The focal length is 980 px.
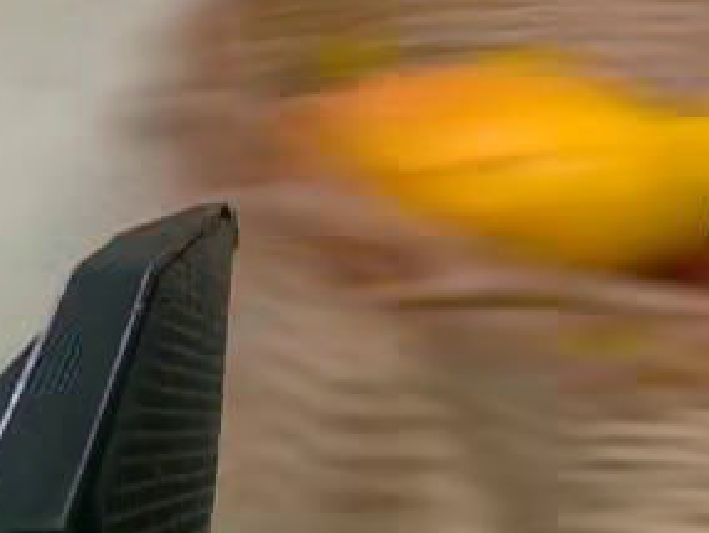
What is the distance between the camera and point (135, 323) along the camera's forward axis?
7.1cm

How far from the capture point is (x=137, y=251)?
81 millimetres

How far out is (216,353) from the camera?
0.300 ft

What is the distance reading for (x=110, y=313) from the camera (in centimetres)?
7.2

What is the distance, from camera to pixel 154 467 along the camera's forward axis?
0.236ft

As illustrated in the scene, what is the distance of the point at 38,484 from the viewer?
0.061 meters

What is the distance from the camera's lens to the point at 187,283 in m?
0.081

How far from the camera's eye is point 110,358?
0.068m

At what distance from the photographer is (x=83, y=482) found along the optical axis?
61mm
